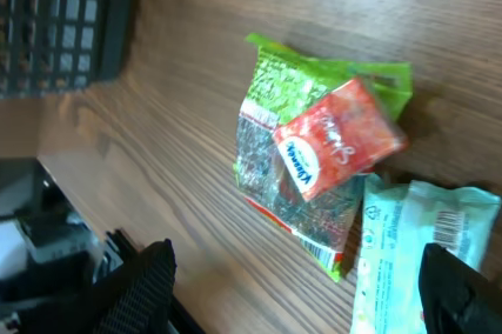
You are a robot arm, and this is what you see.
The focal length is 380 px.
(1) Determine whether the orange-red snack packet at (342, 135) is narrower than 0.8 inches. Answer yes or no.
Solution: No.
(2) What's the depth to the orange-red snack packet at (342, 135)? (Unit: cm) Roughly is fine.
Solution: It's about 23 centimeters away.
